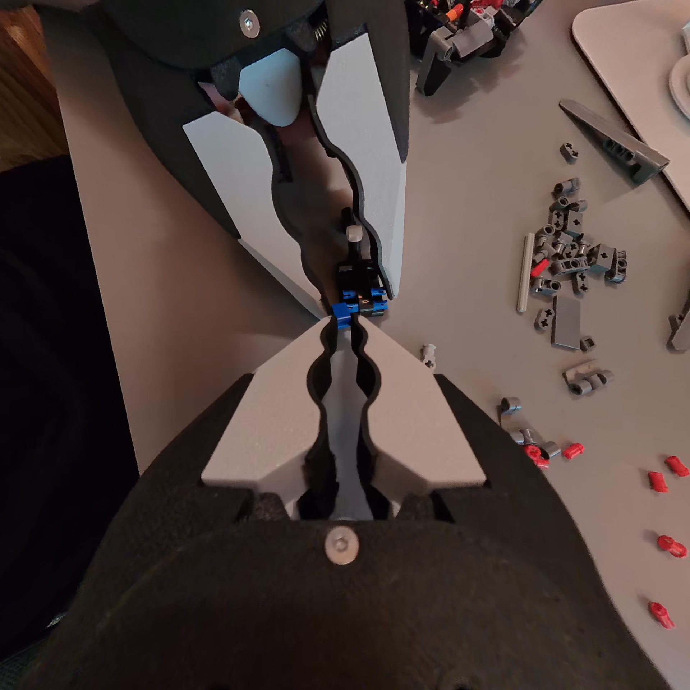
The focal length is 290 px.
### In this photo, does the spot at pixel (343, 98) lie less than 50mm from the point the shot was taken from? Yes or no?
No.

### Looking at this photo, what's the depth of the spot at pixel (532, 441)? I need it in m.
The camera is 0.153m from the spot at pixel (532, 441).

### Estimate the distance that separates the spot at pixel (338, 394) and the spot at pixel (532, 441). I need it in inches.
Roughly 4.1in.

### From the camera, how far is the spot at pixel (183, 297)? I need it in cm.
The depth is 16.3cm.

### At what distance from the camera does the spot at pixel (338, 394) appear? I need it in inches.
Around 6.3in.

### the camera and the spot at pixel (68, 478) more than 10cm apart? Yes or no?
Yes.

